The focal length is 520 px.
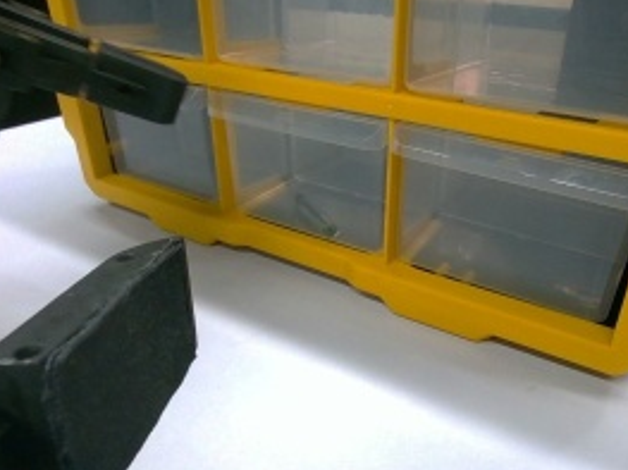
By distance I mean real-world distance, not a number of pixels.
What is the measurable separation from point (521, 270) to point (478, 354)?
0.047 m

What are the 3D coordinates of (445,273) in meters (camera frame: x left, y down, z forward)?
(-0.071, 0.021, 0.273)

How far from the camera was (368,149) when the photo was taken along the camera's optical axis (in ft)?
0.837

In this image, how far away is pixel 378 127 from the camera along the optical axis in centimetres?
25.1

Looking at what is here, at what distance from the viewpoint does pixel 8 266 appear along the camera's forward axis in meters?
0.351

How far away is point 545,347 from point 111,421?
0.214 meters

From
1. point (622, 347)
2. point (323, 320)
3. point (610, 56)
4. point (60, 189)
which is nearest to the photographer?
point (610, 56)

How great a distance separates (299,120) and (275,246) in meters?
0.086

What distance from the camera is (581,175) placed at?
0.659 ft

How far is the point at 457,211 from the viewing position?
25.5 cm

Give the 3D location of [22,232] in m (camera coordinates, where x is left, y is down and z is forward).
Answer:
(0.200, -0.002, 0.389)

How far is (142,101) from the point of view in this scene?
24.8cm

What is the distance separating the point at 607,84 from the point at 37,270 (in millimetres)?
333

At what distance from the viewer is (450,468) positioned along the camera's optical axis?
199 mm

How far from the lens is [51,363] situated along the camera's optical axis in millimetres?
66

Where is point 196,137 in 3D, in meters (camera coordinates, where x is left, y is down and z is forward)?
(0.074, -0.063, 0.347)

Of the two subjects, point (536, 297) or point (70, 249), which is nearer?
point (536, 297)

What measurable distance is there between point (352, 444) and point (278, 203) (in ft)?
0.526

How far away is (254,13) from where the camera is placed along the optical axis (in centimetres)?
28.1

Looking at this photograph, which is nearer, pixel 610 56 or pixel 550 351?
pixel 610 56

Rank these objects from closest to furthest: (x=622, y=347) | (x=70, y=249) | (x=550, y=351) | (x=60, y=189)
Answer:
(x=622, y=347) → (x=550, y=351) → (x=70, y=249) → (x=60, y=189)

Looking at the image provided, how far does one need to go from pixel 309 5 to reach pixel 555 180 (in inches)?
5.83

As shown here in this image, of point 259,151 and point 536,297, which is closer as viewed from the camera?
point 536,297
